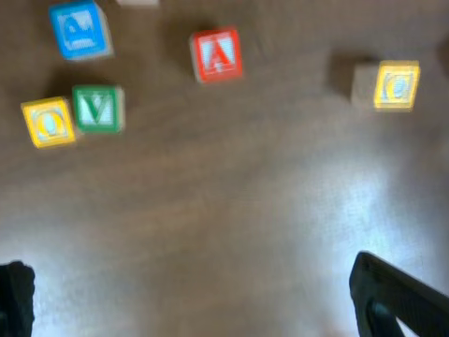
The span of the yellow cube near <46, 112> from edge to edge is 31 millimeters.
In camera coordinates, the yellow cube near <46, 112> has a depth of 214 millimeters.
